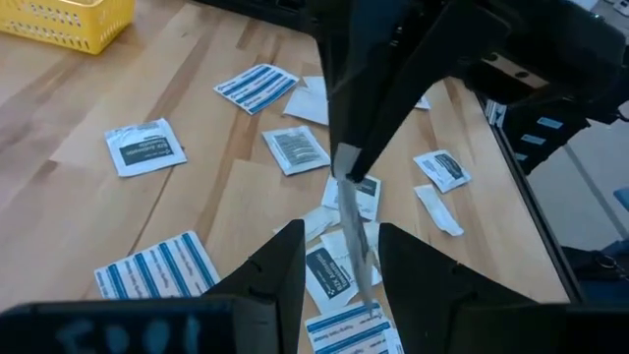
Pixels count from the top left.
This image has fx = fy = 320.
Of the two objects the striped strip at (164, 251) and the white packet at (142, 144), which is at the smaller distance from the gripper's fingertips? the striped strip
Which sideways move, left or right, gets the gripper away from the small packet at (437, 163)? left
Taking the small packet at (437, 163) as the starting point, is the striped strip at (164, 251) up or down in the frame? down
